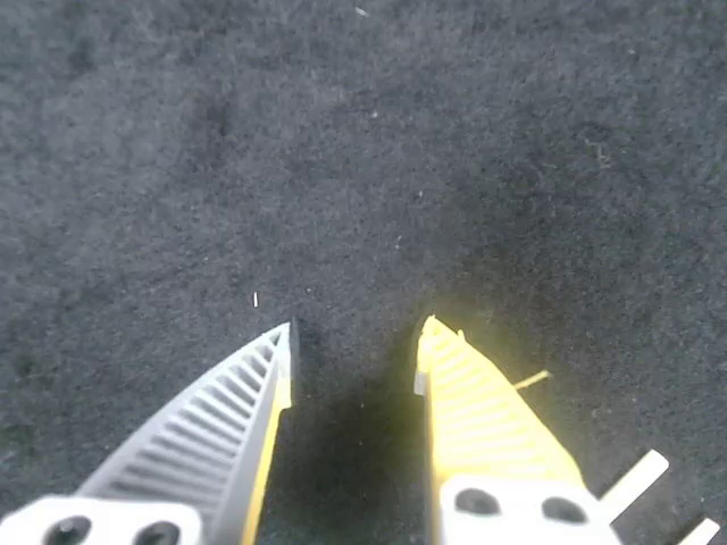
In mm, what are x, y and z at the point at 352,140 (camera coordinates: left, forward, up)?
(0, 115, 28)

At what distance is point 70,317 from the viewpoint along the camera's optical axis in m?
0.117

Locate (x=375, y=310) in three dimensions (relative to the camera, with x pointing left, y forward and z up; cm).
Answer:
(-0.6, 12.5, -1.1)

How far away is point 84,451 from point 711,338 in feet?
0.534

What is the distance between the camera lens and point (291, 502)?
13.4 cm

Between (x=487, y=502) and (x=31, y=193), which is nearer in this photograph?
(x=487, y=502)

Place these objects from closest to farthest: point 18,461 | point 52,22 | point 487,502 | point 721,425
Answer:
point 487,502 → point 52,22 → point 18,461 → point 721,425

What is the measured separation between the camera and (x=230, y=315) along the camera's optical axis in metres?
0.121

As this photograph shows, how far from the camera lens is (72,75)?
4.14 inches

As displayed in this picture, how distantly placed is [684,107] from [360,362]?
0.098 meters

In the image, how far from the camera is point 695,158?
4.96 inches

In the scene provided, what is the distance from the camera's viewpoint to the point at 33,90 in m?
0.105

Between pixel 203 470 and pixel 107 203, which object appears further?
pixel 107 203

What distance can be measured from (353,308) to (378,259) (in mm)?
13

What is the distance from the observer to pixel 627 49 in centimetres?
11.7

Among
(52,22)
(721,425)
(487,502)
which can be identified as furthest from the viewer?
(721,425)

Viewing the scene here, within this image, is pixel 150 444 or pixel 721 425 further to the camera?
pixel 721 425

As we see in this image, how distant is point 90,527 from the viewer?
6.5cm

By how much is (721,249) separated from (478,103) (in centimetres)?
7.5

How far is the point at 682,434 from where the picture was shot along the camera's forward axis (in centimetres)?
14.4

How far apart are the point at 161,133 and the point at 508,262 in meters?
0.085

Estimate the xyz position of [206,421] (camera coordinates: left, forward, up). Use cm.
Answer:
(2.4, 8.7, -2.6)
